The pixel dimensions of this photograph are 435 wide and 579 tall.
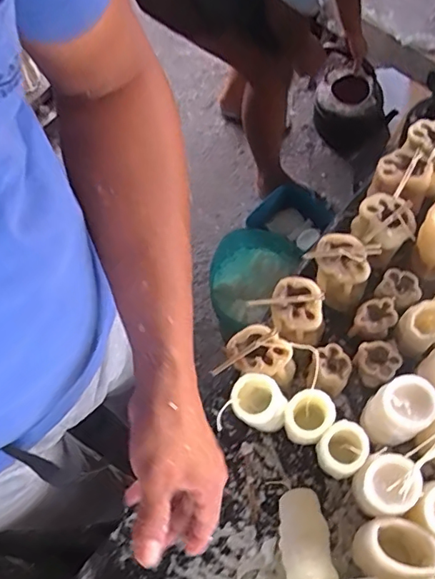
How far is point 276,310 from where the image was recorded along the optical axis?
596 mm

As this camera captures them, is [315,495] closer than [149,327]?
No

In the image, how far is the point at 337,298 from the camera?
642 millimetres

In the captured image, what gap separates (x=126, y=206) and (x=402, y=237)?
0.358m

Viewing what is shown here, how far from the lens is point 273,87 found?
117.0cm

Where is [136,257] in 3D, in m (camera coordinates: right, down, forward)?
(-0.056, -0.019, 0.399)

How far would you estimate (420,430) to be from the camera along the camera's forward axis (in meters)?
0.487

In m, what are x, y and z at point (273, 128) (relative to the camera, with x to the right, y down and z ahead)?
(0.144, -0.363, 1.284)

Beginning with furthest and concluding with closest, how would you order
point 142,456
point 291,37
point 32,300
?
point 291,37, point 142,456, point 32,300

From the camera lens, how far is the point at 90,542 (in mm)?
1276

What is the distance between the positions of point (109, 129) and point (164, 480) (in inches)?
9.78

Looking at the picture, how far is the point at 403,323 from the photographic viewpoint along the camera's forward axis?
1.826ft

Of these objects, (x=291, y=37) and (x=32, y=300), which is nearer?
(x=32, y=300)

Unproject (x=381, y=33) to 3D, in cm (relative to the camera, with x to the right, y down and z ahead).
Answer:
(45.6, -67.1, 147.2)

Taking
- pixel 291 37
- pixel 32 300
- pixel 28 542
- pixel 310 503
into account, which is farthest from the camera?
pixel 291 37

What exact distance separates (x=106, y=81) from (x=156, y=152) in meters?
0.050

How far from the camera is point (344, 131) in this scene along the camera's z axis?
1481 millimetres

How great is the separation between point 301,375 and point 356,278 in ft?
0.454

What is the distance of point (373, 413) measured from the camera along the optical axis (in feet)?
1.739

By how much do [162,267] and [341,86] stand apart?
1255 millimetres

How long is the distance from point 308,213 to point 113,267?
990mm

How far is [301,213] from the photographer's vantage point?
134.9 centimetres

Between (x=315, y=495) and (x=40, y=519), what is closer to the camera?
(x=315, y=495)
